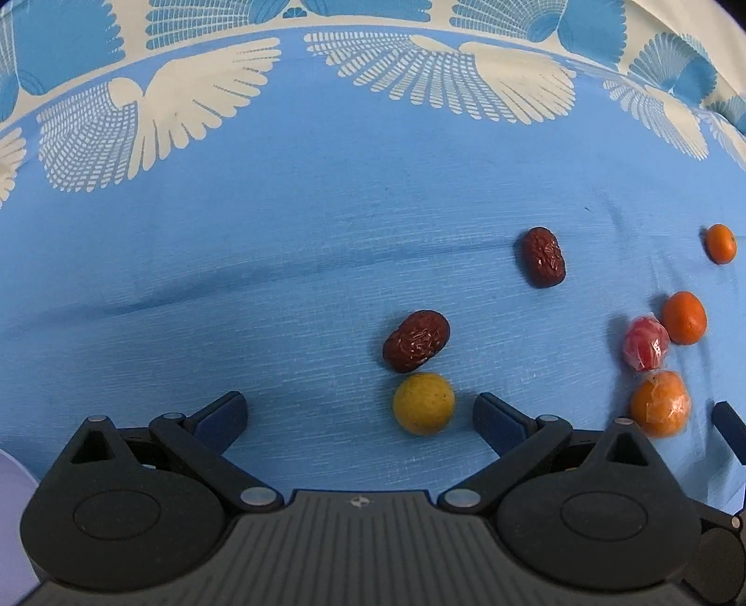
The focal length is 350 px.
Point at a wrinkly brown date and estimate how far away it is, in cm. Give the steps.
Location: (416, 341)
Edges: (390, 367), (442, 315)
Size in pixels = sqrt((442 - 390)^2 + (367 - 315)^2) = 74 px
True size ≈ 3.3 cm
Depth = focal length * true size / size in pixels = 350 * 3.3 / 74 = 15.6 cm
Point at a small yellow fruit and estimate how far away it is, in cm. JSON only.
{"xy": [423, 403], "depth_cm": 13.7}
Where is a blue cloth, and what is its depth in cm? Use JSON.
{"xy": [280, 280], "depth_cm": 17.0}
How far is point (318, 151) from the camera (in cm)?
20.2
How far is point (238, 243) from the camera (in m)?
0.177
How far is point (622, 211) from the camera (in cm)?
19.6
